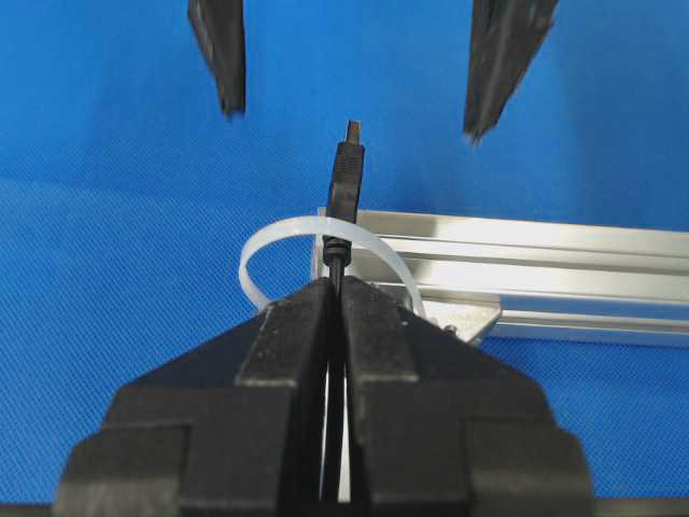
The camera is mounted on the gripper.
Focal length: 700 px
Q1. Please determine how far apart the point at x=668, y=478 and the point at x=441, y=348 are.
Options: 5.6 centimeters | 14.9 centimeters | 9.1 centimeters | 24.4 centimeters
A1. 14.9 centimeters

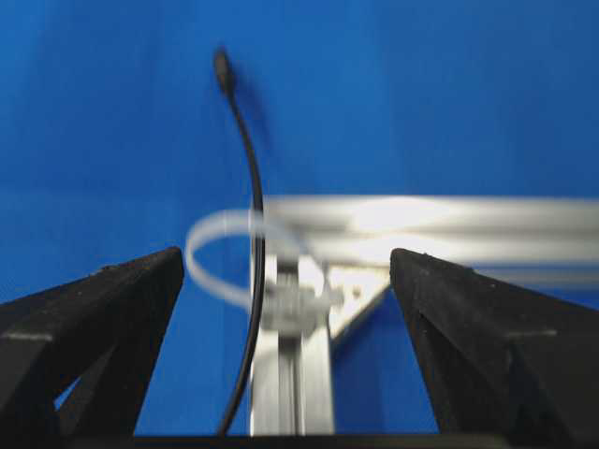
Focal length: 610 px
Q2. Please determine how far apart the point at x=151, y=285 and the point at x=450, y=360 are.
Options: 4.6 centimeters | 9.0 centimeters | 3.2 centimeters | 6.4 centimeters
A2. 6.4 centimeters

